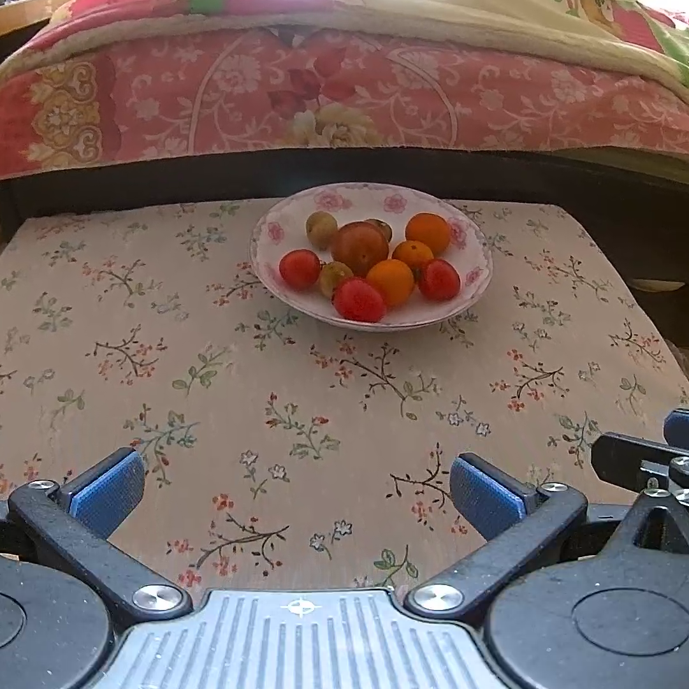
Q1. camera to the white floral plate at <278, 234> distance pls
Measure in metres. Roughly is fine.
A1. About 0.37 m.

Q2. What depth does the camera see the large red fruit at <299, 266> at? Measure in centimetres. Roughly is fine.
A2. The large red fruit at <299, 266> sits about 33 cm away.

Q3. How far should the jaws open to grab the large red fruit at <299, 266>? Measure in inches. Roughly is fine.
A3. 1 in or so.

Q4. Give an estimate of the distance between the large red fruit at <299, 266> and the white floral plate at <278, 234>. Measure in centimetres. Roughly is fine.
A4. Looks like 6 cm.

